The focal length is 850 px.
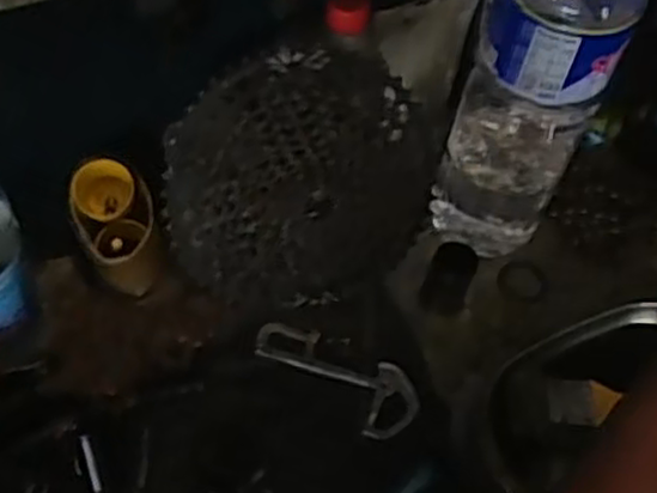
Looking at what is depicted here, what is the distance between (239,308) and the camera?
0.644 meters

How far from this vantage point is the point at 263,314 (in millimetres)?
648

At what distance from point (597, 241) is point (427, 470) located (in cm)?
26.5

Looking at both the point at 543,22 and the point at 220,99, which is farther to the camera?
the point at 220,99

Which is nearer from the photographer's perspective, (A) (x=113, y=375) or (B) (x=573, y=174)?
(A) (x=113, y=375)

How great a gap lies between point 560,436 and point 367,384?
0.137 metres

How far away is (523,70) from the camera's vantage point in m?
0.527

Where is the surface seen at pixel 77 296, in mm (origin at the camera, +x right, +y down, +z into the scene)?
(-190, 38, 643)

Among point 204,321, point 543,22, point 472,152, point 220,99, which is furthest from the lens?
point 472,152

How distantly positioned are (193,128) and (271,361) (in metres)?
0.173

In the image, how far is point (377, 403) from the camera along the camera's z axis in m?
0.605

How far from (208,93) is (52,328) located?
204mm

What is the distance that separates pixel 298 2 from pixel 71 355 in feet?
0.947

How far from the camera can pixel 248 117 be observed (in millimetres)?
575

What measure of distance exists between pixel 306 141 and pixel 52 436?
10.02 inches

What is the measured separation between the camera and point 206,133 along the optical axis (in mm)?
571

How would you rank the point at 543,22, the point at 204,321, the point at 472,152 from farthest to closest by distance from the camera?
the point at 472,152 > the point at 204,321 > the point at 543,22

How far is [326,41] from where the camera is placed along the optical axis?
0.595m

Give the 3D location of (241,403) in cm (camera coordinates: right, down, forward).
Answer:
(-6.1, 10.9, 59.1)

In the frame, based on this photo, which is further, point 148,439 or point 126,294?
point 126,294

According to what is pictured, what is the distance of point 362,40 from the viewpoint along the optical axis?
1.931 ft

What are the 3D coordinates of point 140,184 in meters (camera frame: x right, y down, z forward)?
(-0.130, -0.043, 0.588)

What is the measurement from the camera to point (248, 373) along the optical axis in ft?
1.982
